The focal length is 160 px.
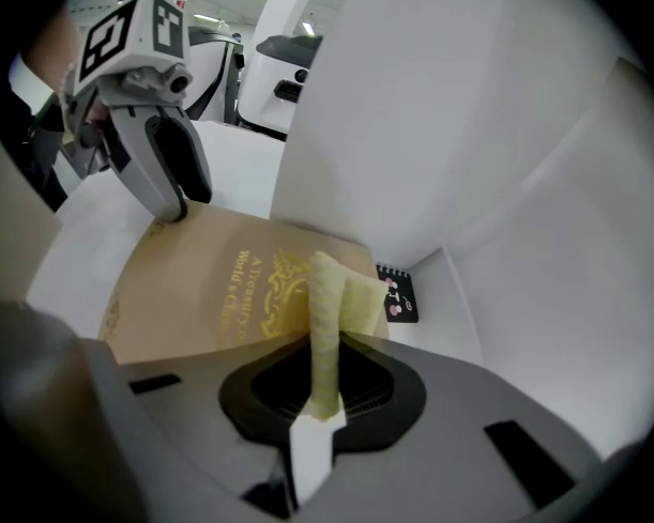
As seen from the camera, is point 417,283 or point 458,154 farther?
point 417,283

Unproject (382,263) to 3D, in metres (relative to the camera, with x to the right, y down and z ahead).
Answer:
(0.082, 0.003, 0.229)

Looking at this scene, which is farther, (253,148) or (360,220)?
(253,148)

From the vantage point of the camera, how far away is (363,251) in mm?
182

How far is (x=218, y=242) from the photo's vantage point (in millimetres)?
117

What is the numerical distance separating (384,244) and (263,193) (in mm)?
194

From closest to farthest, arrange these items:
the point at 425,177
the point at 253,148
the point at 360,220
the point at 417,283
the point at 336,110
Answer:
the point at 336,110, the point at 425,177, the point at 360,220, the point at 417,283, the point at 253,148

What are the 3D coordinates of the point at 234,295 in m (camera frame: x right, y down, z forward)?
(-0.064, 0.024, 0.103)

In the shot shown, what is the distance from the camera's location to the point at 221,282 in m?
0.103

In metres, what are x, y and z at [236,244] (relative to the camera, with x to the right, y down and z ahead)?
(-0.075, -0.014, 0.123)

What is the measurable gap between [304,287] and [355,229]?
8.7cm

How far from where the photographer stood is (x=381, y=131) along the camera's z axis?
92 millimetres

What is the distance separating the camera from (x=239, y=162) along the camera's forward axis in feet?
0.794

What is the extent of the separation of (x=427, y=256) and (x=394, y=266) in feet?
0.173

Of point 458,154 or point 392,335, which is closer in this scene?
point 458,154

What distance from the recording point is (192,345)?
7.6 centimetres

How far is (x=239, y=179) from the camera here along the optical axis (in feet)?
0.733

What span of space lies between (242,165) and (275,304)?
26.4 centimetres

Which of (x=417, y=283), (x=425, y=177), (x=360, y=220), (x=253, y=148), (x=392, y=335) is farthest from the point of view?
(x=253, y=148)

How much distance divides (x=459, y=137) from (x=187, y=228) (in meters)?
0.233

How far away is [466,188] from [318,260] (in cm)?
16.1

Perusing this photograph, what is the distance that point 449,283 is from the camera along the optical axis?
0.601 feet

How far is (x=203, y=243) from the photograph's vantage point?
0.363 feet
